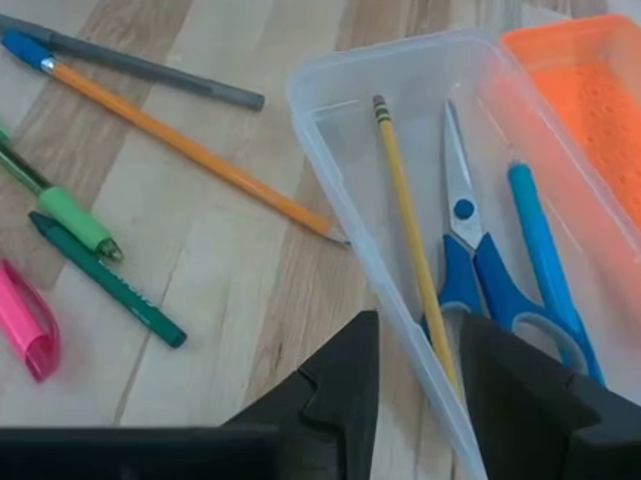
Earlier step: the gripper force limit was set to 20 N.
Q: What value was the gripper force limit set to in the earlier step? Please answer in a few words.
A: 20 N.
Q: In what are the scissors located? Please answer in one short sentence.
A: The scissors are in the clear plastic container.
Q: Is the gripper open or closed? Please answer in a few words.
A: The gripper is open.
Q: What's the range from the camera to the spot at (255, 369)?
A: 0.207 metres
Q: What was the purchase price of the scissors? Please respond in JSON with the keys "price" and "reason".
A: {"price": null, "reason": "The price cannot be determined from the photo."}
